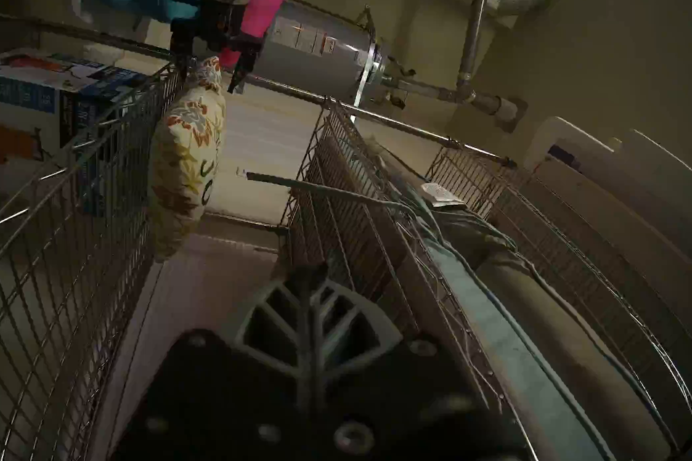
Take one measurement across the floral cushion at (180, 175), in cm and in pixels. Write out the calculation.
Physical size ≈ 40.4 cm
Opposite edges: (166, 257), (200, 62)
Size in pixels = √((200 − 166)² + (257 − 62)²) = 198 px
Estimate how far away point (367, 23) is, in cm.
249.1
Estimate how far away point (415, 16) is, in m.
2.66
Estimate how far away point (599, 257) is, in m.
0.64
